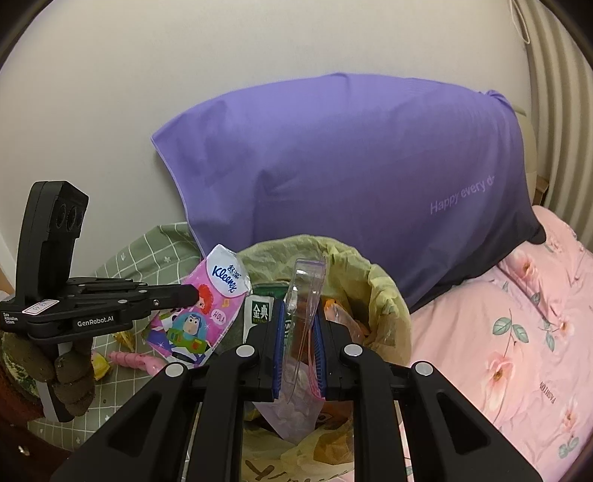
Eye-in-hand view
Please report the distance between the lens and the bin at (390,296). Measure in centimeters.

15.8

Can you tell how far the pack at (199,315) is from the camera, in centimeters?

16.6

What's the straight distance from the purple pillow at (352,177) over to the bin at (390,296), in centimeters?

22.6

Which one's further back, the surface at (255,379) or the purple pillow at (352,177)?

purple pillow at (352,177)

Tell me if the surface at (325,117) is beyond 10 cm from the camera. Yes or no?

yes

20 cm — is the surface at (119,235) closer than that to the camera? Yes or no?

no

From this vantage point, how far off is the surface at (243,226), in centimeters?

32.0

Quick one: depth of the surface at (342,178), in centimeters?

33.2

